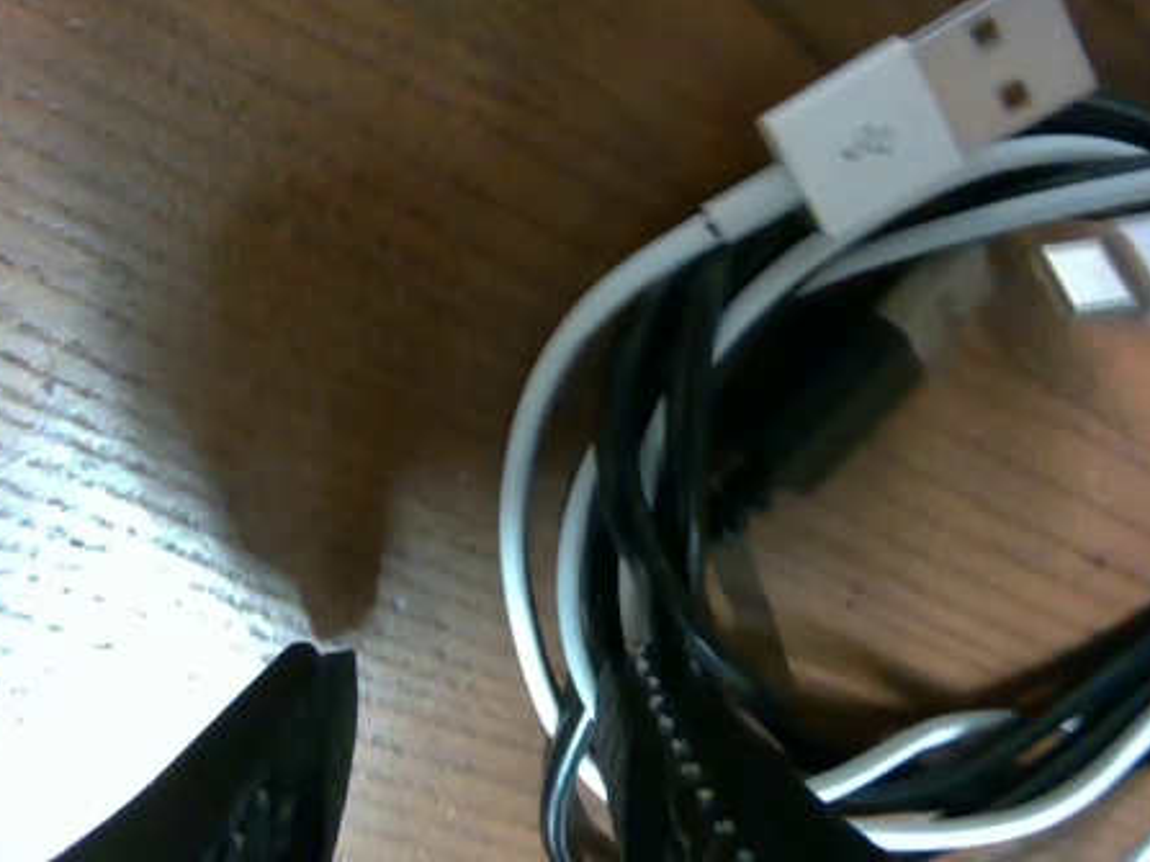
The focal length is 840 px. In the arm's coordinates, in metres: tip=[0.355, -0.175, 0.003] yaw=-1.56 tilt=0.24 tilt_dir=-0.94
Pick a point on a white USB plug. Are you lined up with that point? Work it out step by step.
White USB plug: at (958, 86)
Going straight down, the gripper lands at: (454, 632)
Gap right in the picture ≈ 0.047 m
Gap up in the picture ≈ 0.065 m
Picture right, in the arm's axes = (cos(yaw), sin(yaw)) = (cos(-1.56), sin(-1.56)) = (0.011, -1.000)
Picture up, in the arm's axes = (-sin(yaw), cos(yaw)) = (1.000, 0.011)
Move = gap right × picture right + gap up × picture up = 0.047 × (0.011, -1.000) + 0.065 × (1.000, 0.011) = (0.066, -0.046) m
Target = tip + move = (0.355, -0.175) + (0.066, -0.046) = (0.421, -0.221) m
Distance to move = √(0.066² + (-0.046)²) = 0.080 m
Lined up (within 0.02 m)? 0.080 ≥ 0.02, so no
